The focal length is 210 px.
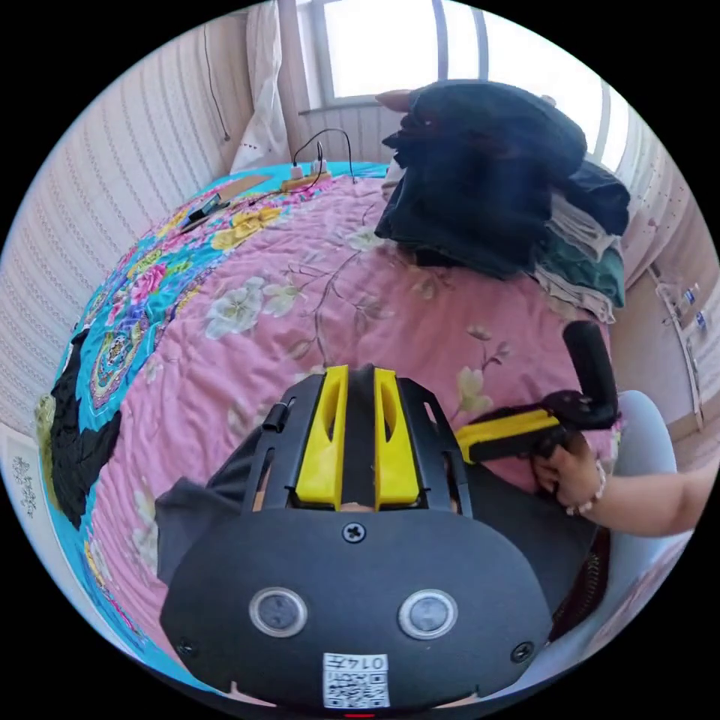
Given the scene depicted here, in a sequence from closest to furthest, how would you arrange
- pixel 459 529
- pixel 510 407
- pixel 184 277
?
pixel 459 529
pixel 510 407
pixel 184 277

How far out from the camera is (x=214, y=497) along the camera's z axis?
0.571 ft

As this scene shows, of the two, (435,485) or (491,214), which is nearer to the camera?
(435,485)

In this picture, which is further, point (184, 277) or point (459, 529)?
point (184, 277)

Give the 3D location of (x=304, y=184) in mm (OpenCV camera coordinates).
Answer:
(-210, -653, 571)

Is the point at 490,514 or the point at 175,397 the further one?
the point at 175,397

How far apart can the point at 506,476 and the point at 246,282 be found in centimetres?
48.4

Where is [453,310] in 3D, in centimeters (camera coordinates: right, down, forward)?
(13.3, -8.3, 28.8)

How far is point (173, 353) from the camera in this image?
0.901ft

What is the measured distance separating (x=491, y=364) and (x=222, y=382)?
1.162 ft

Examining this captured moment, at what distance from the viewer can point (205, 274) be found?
14.66 inches

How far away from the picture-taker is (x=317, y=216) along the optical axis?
434 mm

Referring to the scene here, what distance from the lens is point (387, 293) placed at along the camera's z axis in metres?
0.305

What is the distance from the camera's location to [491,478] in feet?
0.593

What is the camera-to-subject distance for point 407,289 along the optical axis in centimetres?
30.9

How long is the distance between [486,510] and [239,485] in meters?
0.267

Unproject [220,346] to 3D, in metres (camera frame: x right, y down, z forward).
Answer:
(-0.208, -0.029, 0.266)

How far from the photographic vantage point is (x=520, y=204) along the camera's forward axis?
204 millimetres

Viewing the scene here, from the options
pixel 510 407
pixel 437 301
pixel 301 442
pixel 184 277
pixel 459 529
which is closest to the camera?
pixel 459 529

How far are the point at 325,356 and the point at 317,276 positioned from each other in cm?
14.8

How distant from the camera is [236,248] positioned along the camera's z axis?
40.5 cm

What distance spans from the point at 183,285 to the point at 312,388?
1.717 ft

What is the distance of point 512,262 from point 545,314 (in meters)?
0.108
